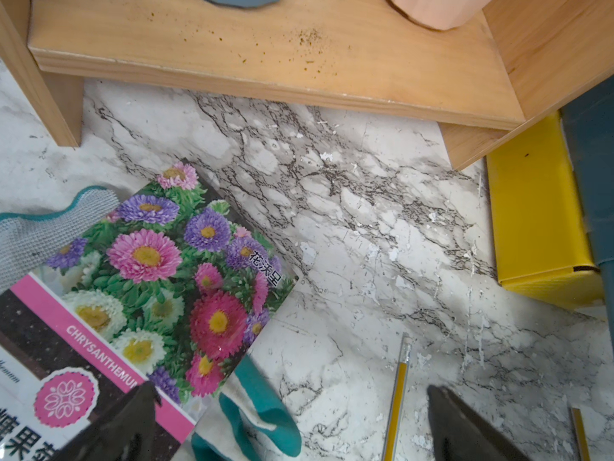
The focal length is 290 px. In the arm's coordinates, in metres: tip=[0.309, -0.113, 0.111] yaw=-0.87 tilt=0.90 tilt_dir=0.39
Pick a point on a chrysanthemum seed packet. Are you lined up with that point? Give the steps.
Chrysanthemum seed packet: pixel (154, 301)
Going straight down, the gripper lands at: (239, 382)
Error right in the image ≈ -0.052 m
Error up in the image ≈ 0.040 m
Image right, in the arm's axes = (cos(yaw), sin(yaw)) = (cos(-0.87), sin(-0.87)) = (0.645, -0.764)
Image up, in the arm's axes = (-sin(yaw), cos(yaw)) = (0.764, 0.645)
Move = error right · image right + error up · image up = -0.052 · (0.645, -0.764) + 0.040 · (0.764, 0.645) = (-0.003, 0.066) m
New position = tip + move = (0.309, -0.113) + (-0.003, 0.066) = (0.306, -0.047) m
Distance to move = √((-0.003)² + 0.066²) = 0.066 m
Lined up (within 0.02 m)? 0.066 ≥ 0.02, so no
